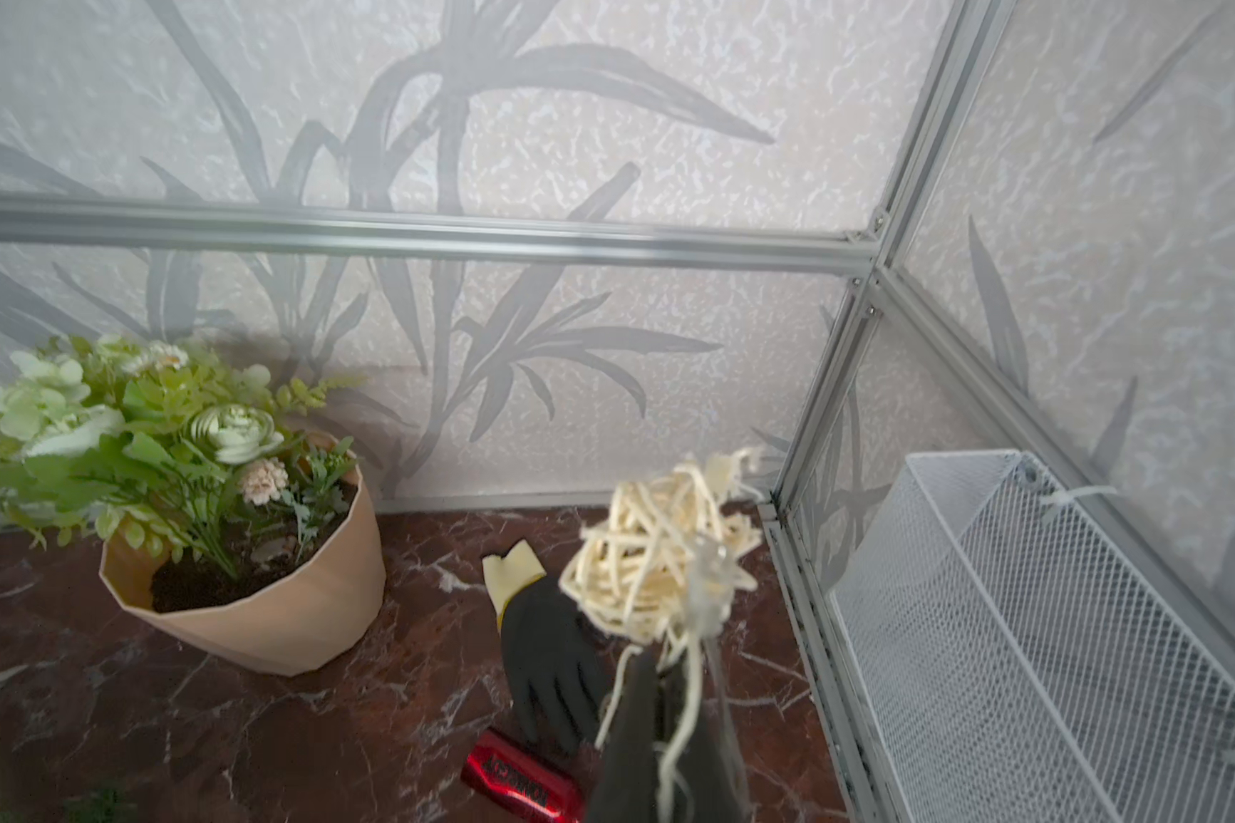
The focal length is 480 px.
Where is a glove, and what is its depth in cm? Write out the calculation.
Location: (552, 667)
Edge pixels: (499, 556), (579, 737)
Size in pixels = sqrt((579 - 499)^2 + (737 - 556)^2) = 198 px
Physical size ≈ 22.1 cm
Distance = focal length * physical size / size in pixels = 480 * 22.1 / 198 = 53.6 cm
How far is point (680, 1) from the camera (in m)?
0.387
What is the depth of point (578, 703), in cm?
51.2
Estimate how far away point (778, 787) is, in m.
0.496
